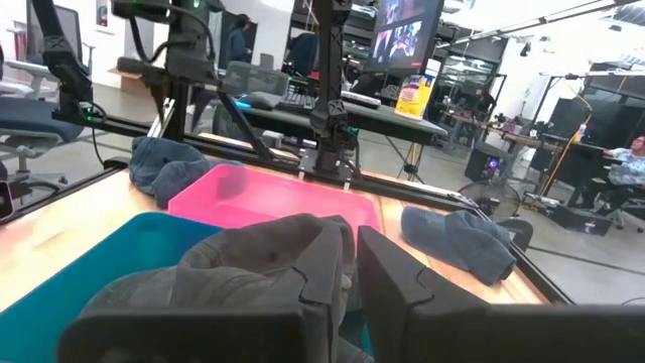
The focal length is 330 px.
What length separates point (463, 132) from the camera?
15.481ft

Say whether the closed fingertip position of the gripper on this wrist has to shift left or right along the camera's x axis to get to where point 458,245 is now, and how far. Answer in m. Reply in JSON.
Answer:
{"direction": "right", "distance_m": 0.209}

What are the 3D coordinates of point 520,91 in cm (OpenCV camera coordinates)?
(270.2, -125.1, 441.2)

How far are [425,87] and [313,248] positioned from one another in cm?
115.2

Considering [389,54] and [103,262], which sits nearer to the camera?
[103,262]

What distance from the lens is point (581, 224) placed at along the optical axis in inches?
139.21

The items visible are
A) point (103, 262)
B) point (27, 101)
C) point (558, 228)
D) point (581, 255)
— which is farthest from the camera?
point (558, 228)

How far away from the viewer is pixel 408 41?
3.593ft

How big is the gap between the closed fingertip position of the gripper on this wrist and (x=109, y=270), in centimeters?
26.3

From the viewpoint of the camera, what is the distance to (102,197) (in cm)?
47.3

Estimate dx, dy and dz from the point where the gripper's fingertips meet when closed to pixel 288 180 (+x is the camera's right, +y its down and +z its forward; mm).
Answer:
(-65, -22, 419)

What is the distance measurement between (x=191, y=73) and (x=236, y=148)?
0.29 meters

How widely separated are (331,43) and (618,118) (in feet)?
15.79

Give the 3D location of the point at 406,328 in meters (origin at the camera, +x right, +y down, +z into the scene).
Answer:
(0.017, 0.029, 0.066)

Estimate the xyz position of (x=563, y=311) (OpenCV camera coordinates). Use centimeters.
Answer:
(2.7, 1.4, 3.6)

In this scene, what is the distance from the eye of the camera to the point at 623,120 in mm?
3862

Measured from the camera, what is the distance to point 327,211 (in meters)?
0.54

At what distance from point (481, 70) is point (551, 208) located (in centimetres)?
215.3

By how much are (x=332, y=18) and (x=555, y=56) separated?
190.87 inches

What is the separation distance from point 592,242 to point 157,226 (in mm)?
4249

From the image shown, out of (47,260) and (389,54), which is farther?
(389,54)

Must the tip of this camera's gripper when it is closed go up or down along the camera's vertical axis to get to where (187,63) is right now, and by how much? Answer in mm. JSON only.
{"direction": "up", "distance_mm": 207}

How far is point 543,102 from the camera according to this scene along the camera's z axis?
426.9 centimetres

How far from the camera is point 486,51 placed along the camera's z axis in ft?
14.96

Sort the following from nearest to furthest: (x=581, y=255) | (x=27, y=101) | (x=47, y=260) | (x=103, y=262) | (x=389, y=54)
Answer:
(x=103, y=262), (x=47, y=260), (x=389, y=54), (x=27, y=101), (x=581, y=255)

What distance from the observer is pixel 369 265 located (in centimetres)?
8.9

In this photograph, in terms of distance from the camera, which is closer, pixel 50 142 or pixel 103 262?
pixel 103 262
